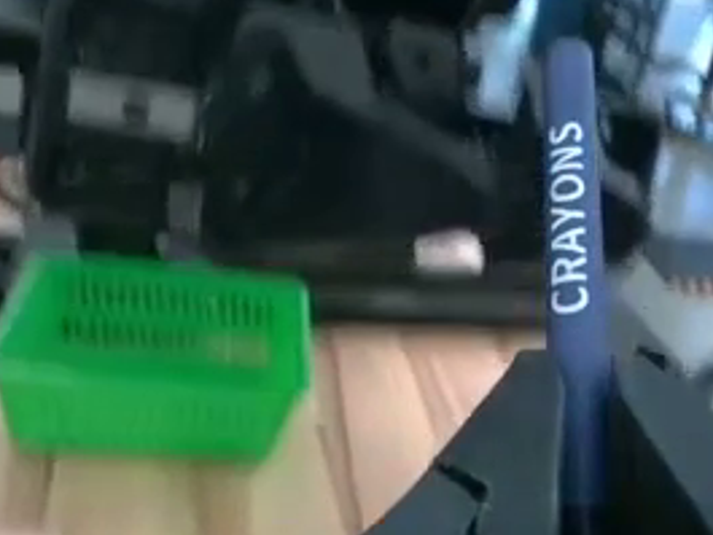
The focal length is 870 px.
Prompt: Point column 127, row 38 — depth in millimetres? Number only.
Response: 214

Prompt: Point column 386, row 14 — depth in millimetres? Number only.
Response: 260

Prompt: The blue stick printed CRAYONS at pixel column 566, row 208 — depth in millimetres? Number only.
Response: 117

